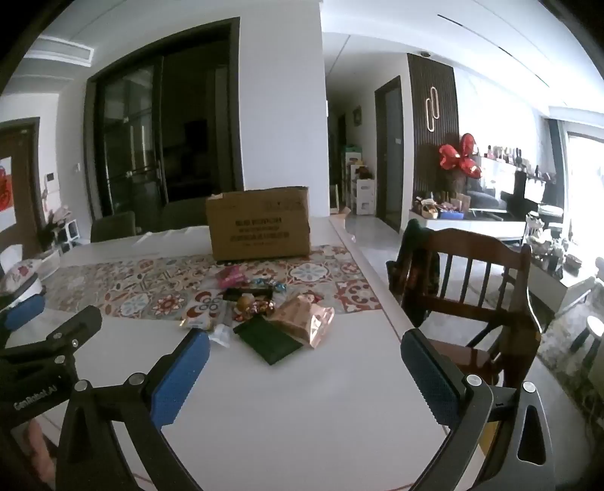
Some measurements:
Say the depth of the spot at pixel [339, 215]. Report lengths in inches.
Around 81.8 in.

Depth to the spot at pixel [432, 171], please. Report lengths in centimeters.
Maybe 225.2 cm.

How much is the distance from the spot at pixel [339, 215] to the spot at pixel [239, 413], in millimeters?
~1996 mm

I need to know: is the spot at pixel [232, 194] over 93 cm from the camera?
No.

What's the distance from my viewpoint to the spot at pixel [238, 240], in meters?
Roughly 0.511 m from the viewpoint.

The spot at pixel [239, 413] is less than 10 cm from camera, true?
No.

